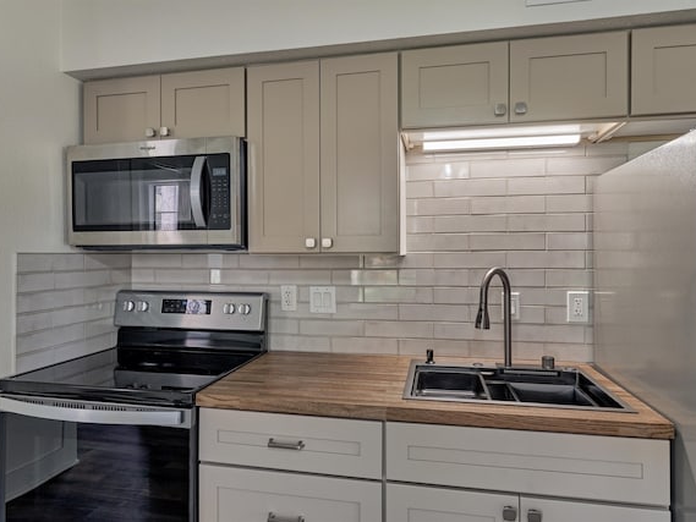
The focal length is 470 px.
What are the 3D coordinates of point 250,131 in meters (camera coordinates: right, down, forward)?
(-0.38, -0.50, 1.81)

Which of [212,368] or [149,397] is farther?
[212,368]

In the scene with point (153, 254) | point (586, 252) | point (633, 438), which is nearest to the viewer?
point (633, 438)

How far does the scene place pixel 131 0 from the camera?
1849 millimetres

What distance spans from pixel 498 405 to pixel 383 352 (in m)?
0.72

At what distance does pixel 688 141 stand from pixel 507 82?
0.64m

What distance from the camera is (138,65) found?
6.06ft

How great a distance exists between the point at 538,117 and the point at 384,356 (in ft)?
3.64

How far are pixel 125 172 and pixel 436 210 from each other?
1278mm

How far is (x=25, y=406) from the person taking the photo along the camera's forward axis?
1571mm

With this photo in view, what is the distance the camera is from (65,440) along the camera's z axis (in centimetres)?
160

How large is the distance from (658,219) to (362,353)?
4.02 feet

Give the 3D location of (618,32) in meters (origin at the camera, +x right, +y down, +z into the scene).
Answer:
(0.89, -0.75, 1.51)

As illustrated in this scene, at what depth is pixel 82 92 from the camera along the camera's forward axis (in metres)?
1.99

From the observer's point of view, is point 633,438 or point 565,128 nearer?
point 633,438

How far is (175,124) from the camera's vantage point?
1879 mm

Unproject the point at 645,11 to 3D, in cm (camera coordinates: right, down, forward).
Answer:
(93, -78, 143)

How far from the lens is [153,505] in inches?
58.4

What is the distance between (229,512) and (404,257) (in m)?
1.15

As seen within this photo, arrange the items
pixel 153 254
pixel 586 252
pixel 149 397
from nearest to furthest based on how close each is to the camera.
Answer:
pixel 149 397 → pixel 586 252 → pixel 153 254

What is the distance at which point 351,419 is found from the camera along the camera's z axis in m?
1.40

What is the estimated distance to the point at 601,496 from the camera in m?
1.24

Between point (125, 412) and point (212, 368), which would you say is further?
point (212, 368)
